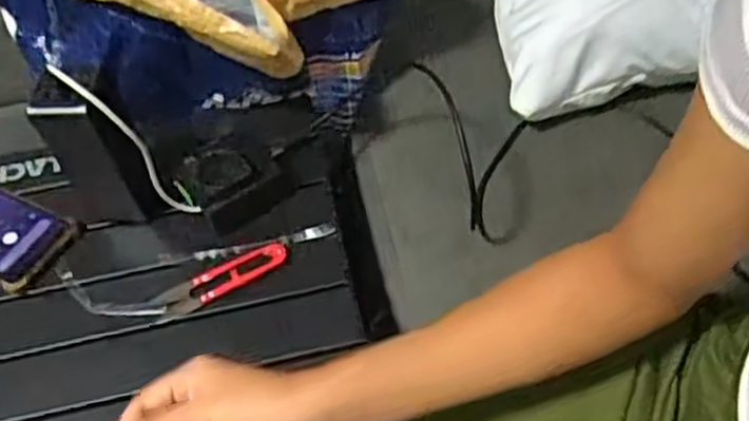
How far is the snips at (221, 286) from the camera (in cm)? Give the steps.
Endpoints: (158, 316), (289, 245)
Physical span ≈ 12.4 cm
Span in pixels = √((289 - 158)² + (316 - 245)²) = 149 px
Focal length ≈ 750 px
Depth = focal length × physical span / span in pixels = 750 × 12.4 / 149 = 62.4 cm
